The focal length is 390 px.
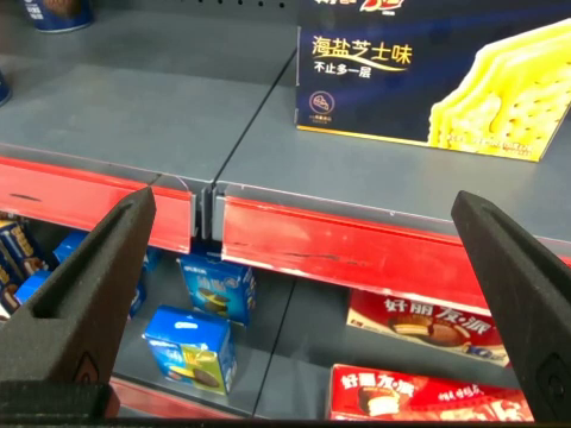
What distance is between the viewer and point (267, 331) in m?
0.631

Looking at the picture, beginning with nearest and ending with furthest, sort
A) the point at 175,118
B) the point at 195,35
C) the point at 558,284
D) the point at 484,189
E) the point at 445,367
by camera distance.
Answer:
the point at 558,284 < the point at 484,189 < the point at 175,118 < the point at 195,35 < the point at 445,367

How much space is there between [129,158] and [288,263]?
0.132 meters

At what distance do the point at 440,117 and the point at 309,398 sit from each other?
44.6 cm

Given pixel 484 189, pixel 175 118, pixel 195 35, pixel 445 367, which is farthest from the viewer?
pixel 445 367

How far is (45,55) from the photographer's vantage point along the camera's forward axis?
1.276ft

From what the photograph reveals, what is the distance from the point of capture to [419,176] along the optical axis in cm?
26.1

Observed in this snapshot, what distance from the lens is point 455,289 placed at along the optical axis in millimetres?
236

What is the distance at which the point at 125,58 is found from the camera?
1.262 ft

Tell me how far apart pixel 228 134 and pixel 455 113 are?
16.2cm

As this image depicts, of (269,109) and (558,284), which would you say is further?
(269,109)

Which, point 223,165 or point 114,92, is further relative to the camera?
point 114,92

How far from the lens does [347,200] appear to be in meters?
0.240

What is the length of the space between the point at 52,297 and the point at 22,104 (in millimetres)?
317

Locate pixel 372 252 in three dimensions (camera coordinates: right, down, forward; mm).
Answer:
(53, 23, 237)

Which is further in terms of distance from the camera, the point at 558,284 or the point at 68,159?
the point at 68,159

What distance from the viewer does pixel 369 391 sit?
467 millimetres

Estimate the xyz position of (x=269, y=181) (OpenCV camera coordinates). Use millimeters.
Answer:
(-11, -21, 251)

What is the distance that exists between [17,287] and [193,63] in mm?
495

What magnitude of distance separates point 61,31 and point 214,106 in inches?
10.25

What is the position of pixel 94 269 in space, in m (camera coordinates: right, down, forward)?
(-0.043, 0.013, 0.087)

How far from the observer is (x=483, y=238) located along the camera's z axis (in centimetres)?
10.7

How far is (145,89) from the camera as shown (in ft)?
1.119
